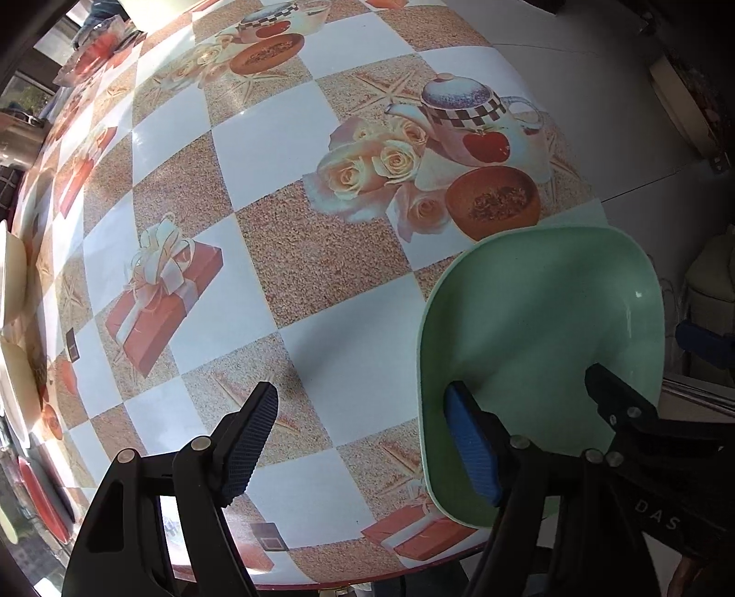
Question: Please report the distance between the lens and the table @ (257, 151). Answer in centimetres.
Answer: 12.0 cm

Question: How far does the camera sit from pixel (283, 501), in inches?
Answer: 4.9 in

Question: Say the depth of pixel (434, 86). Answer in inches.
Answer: 4.6 in

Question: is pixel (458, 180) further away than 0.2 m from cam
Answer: No

